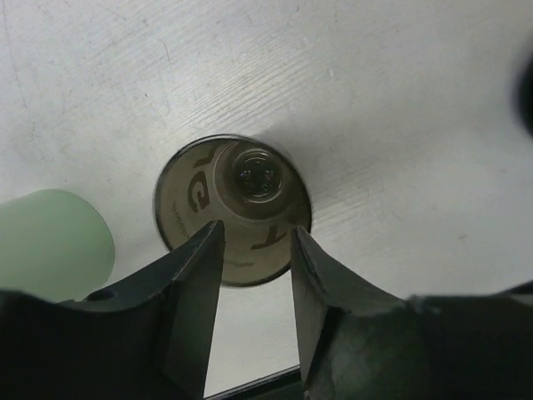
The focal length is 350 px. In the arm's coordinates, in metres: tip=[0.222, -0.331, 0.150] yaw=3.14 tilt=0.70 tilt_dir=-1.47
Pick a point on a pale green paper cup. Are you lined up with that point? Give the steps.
Pale green paper cup: at (49, 244)
Spot straight below the gripper: (277, 183)
Offset right in the image ~ -0.159 m
Offset up in the image ~ -0.040 m
Image right, in the arm's axes = (cos(yaw), sin(yaw)) = (cos(3.14), sin(3.14)) = (-1.000, 0.002)
Image up, in the arm's axes = (-sin(yaw), cos(yaw)) = (-0.002, -1.000)
Move = offset right * image right + offset up * image up = -0.159 * (-1.000, 0.002) + (-0.040) * (-0.002, -1.000) = (0.159, 0.040) m
New position = tip + move = (0.222, -0.331) + (0.159, 0.040) = (0.381, -0.291) m
Length of the move = sqrt(0.159**2 + 0.040**2) = 0.164 m
Lined up (within 0.02 m)? 0.164 >= 0.02, so no
